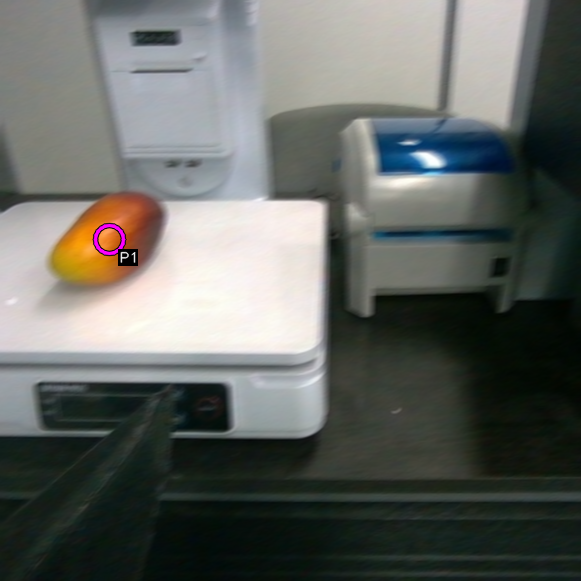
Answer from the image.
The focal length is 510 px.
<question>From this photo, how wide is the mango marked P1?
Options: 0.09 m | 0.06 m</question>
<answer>0.06 m</answer>
